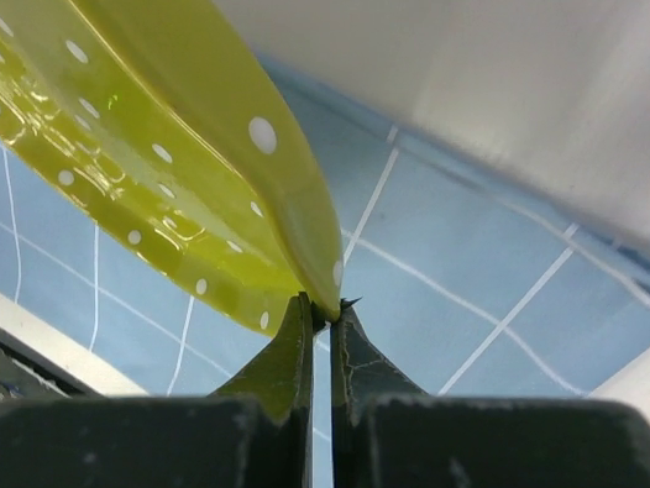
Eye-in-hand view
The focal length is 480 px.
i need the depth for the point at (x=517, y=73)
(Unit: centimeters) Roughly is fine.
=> 18 centimeters.
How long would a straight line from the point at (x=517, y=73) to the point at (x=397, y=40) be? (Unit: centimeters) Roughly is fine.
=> 5 centimeters.
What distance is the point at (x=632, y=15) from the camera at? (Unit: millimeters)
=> 154 millimeters.
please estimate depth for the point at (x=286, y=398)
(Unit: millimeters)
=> 75 millimeters.
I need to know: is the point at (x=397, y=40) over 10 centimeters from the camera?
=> Yes.
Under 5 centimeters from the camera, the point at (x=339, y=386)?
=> No.
